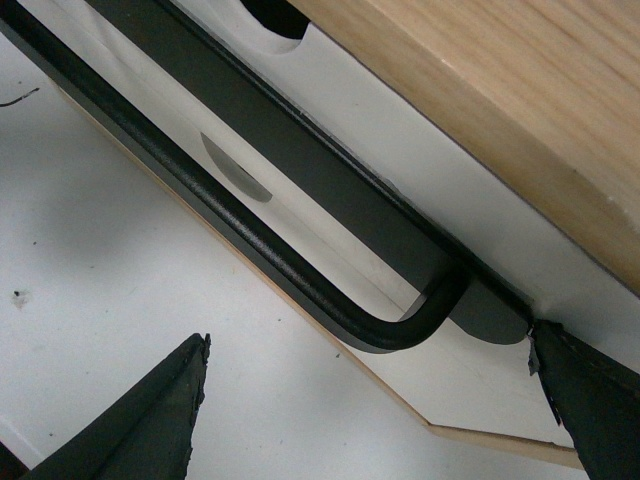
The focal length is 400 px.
<question>How far is the handle seen at (300, 270) displaced vertically from the end effector's aim, in the end effector frame (centimeters)?</question>
<answer>1.7 cm up.</answer>
<question>Left or right: which way must the jaws travel to line up with the handle seen at (300, 270)?
A. left
B. right</question>
<answer>A</answer>
